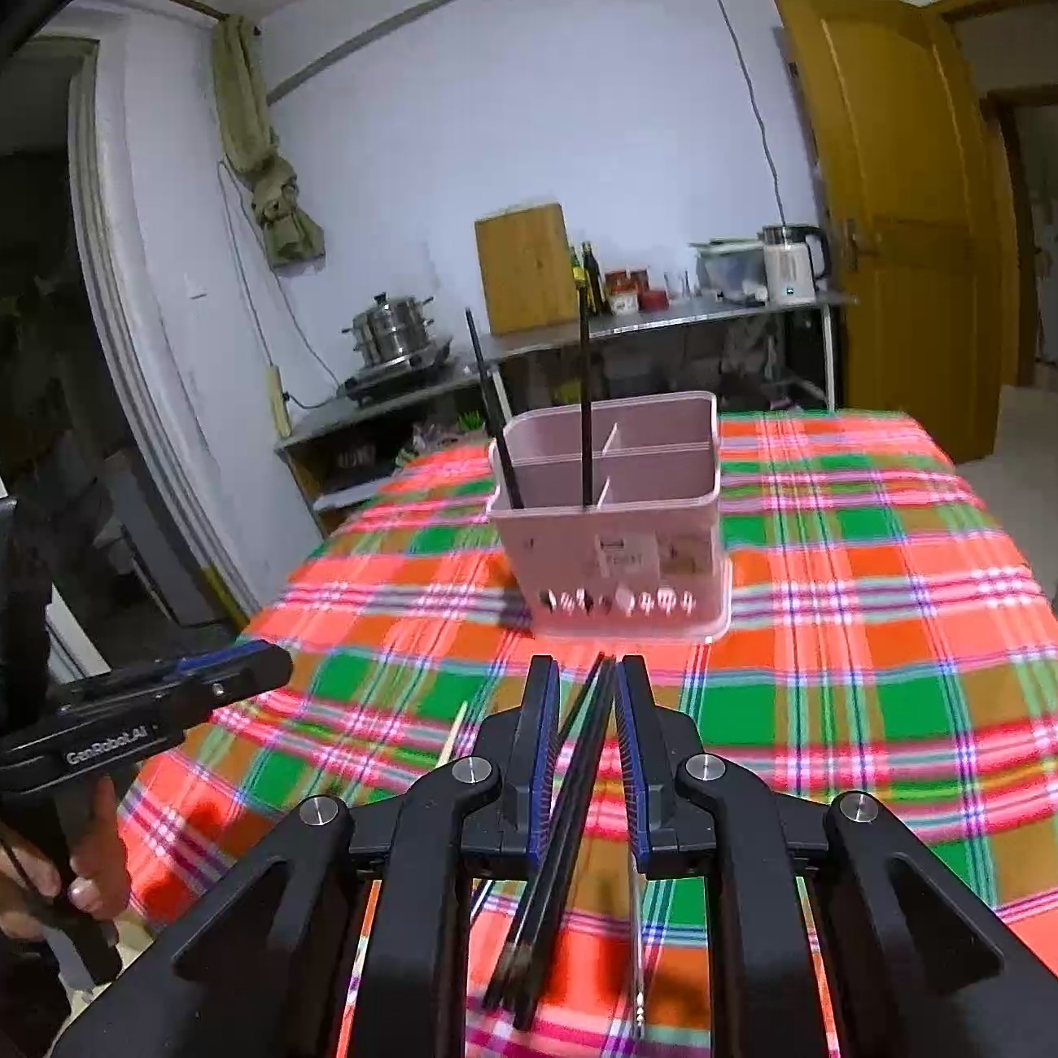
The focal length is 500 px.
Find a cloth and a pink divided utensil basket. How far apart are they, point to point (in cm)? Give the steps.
Cloth: at (895, 655), depth ≈ 27.0 cm
Pink divided utensil basket: at (637, 563), depth ≈ 31.0 cm
Difference across the image ≈ 17.6 cm
Depth difference = 31.0 - 27.0 = 4.0 cm
Straight-line distance = √(difference across the image² + depth difference²) = √(17.6² + 4.0²) = 18.0 cm
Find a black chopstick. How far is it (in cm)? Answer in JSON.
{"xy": [502, 453], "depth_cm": 33.8}
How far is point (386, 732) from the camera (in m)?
0.320
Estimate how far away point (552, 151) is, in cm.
134.4
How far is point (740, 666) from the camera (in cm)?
30.4
